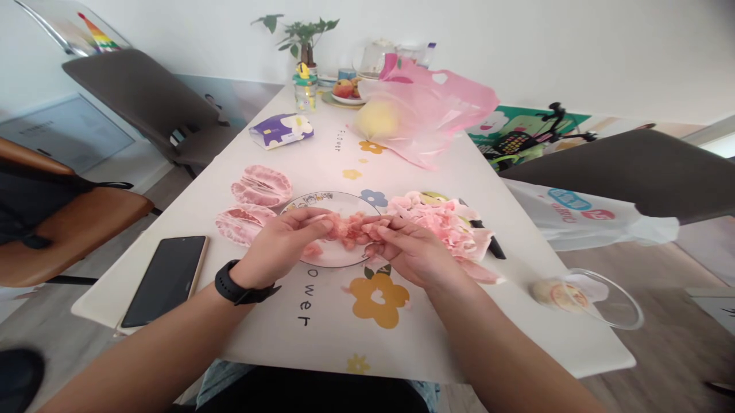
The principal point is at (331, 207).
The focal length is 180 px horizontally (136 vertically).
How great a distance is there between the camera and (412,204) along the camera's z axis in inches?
14.38

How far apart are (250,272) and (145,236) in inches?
11.77

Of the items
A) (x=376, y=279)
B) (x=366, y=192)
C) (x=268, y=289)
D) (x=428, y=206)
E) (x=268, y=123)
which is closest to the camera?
(x=268, y=289)

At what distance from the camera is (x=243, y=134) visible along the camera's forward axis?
22.57 inches

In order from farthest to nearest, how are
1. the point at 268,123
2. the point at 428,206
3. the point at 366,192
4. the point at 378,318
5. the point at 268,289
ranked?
the point at 268,123 → the point at 366,192 → the point at 428,206 → the point at 378,318 → the point at 268,289

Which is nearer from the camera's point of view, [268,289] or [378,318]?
[268,289]

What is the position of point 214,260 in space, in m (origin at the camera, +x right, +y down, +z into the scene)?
(-0.203, 0.123, 0.310)

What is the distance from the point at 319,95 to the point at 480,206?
89.3 centimetres

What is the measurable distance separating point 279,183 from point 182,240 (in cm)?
22.2

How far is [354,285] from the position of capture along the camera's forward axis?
0.296 metres

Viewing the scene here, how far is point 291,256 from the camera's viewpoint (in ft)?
0.631

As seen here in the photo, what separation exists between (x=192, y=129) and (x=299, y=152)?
1057 millimetres

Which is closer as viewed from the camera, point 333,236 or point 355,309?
point 333,236

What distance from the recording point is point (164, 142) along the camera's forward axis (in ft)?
2.705

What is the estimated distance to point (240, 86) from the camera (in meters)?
1.089

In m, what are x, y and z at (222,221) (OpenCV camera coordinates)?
(-0.190, 0.035, 0.312)

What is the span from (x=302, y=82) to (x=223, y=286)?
0.777 meters

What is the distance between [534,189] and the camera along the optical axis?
2.129 ft

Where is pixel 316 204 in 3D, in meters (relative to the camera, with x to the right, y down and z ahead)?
(-0.031, -0.008, 0.391)

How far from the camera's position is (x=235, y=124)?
1.324 m

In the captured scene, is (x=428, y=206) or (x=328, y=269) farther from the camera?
(x=428, y=206)

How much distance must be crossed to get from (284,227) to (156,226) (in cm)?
31.5

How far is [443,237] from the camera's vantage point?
11.78 inches
